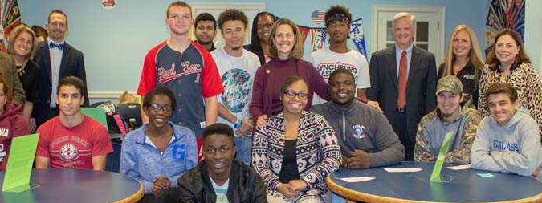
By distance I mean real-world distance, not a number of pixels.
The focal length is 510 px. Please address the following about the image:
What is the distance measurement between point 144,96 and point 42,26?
5.20m

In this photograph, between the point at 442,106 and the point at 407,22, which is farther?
the point at 407,22

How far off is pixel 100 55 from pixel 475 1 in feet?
18.6

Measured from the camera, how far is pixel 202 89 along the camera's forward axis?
331 centimetres

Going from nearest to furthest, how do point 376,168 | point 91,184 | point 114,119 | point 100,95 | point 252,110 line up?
point 91,184 → point 376,168 → point 252,110 → point 114,119 → point 100,95

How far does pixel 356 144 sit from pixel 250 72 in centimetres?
102

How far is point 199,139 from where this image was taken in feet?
10.6

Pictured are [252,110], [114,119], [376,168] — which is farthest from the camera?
[114,119]

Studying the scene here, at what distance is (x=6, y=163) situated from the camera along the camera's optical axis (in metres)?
2.92

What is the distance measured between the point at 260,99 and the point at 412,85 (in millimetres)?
1214

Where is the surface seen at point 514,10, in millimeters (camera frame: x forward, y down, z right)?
(6878, -1221, 3245)

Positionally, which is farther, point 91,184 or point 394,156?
point 394,156

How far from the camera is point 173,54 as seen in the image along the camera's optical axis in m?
3.25

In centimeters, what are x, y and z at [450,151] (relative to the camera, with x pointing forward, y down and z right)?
(320, 31, 111)

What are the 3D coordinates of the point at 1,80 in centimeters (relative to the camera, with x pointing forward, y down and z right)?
(311, -13, -166)

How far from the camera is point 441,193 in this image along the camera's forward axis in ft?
7.32

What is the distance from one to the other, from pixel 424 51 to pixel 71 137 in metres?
2.61

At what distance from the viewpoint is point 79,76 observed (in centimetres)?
482

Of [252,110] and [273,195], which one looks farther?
[252,110]

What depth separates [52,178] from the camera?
2.53 m

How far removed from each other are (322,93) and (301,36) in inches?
16.4

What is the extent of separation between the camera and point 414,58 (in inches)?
154

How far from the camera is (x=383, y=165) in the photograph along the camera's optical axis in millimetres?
2929
